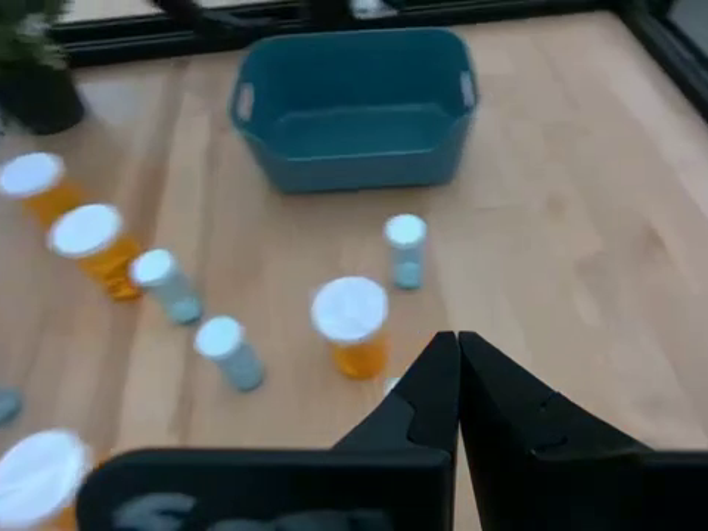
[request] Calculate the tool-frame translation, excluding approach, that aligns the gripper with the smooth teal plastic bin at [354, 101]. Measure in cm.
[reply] Go 6.6cm to the left and 4.4cm up.
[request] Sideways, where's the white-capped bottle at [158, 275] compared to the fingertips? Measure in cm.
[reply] 17.4cm to the left, more or less.
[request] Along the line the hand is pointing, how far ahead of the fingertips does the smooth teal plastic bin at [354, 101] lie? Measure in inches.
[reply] Around 16.6in forward.
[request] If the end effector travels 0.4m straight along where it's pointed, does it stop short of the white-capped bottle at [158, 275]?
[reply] nope
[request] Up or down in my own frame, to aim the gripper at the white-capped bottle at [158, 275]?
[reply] The gripper should go down.
